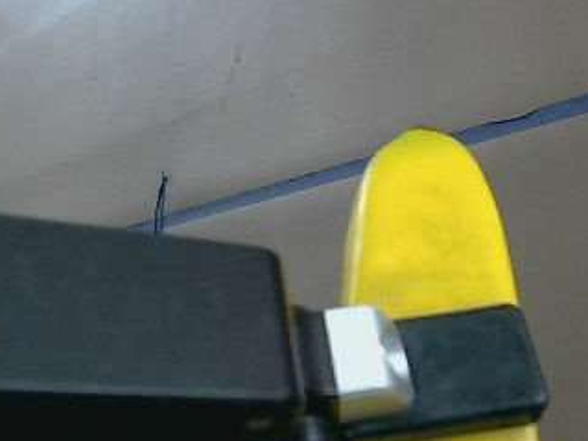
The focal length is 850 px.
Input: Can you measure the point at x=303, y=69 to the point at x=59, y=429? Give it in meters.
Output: 0.48 m
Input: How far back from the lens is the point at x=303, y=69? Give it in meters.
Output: 0.57 m
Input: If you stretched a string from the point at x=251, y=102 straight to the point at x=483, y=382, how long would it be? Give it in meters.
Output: 0.49 m
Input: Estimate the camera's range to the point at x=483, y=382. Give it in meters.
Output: 0.13 m
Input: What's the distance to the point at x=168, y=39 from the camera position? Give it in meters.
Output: 0.69 m
